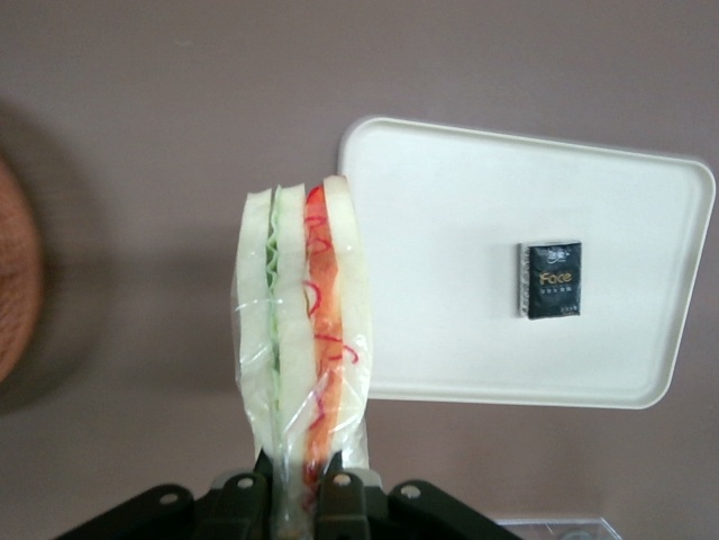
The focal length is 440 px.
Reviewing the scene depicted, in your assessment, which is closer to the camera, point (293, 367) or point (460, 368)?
point (293, 367)

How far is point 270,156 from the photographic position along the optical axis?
0.397 m

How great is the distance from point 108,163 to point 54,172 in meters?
0.045

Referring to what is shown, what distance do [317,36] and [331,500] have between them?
38.9 centimetres

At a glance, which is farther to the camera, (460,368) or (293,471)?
(460,368)

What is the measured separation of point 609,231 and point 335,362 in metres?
0.418

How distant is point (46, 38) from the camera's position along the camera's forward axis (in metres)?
0.362

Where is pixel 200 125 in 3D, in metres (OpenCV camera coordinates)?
(-0.144, -0.134, 0.386)

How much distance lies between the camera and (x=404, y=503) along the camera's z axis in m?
0.104

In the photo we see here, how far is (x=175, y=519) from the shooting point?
10.0 cm

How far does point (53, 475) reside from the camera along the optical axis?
0.419 metres

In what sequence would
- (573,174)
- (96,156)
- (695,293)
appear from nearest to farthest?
(96,156) → (573,174) → (695,293)

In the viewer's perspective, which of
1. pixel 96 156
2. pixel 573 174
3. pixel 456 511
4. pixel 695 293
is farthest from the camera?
pixel 695 293

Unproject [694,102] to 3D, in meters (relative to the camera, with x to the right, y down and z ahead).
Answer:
(0.333, -0.173, 0.435)

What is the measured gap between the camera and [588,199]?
43.8cm

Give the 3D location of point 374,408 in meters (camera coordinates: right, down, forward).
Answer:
(0.012, 0.136, 0.447)

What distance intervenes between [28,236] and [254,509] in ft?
1.128

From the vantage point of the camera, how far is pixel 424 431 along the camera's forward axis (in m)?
0.457

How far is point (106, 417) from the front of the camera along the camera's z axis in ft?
1.365

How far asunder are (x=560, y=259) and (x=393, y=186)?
0.580 feet

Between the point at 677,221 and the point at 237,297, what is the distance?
49.1 cm

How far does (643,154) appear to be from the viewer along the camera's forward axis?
0.437 meters

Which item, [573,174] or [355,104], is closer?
[355,104]
